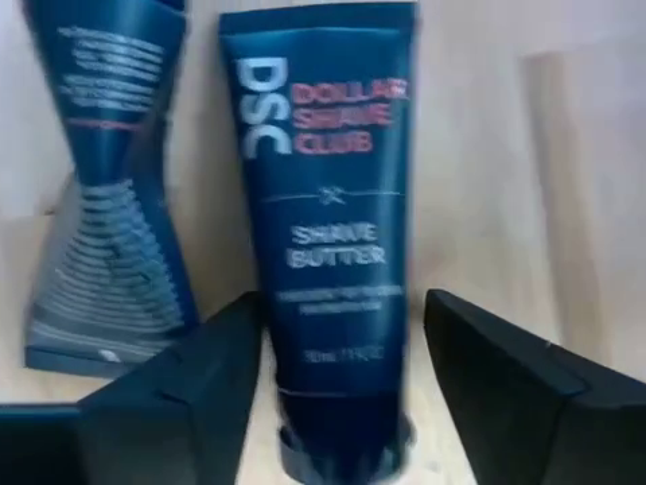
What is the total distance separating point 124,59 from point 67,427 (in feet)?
0.191

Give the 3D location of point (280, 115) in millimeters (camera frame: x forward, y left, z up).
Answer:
(79, 8, 23)

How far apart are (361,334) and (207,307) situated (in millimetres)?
41

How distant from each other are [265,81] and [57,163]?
0.191 feet

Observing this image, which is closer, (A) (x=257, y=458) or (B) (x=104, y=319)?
(B) (x=104, y=319)

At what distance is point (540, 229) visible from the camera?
0.365 ft

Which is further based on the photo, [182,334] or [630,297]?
[630,297]

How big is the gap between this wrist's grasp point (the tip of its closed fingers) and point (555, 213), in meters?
0.057

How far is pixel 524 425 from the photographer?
0.223ft

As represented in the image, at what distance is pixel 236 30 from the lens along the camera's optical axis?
0.079 metres

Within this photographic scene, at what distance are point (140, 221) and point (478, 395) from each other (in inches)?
2.81

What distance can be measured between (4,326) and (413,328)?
102mm

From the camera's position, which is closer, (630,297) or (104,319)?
(104,319)

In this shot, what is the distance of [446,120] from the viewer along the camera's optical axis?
10.6 cm

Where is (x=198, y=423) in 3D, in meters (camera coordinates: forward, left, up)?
(0.062, 0.018, -0.026)

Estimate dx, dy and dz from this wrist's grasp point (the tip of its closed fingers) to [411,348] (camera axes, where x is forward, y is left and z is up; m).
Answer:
(0.004, -0.015, -0.008)

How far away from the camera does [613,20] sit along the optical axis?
0.106 m

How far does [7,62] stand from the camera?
98 mm

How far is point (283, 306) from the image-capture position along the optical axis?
8.6 cm

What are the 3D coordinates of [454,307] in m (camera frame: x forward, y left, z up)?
(0.093, -0.028, -0.014)

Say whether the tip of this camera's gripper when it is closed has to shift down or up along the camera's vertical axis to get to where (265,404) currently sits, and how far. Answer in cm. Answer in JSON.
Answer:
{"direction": "down", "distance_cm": 2.3}

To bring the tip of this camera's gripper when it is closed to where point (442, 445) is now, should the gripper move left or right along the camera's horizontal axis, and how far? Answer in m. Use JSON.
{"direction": "right", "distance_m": 0.024}

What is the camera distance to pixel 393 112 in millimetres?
80

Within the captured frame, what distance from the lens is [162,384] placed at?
62 mm

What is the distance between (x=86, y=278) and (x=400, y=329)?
0.210 ft
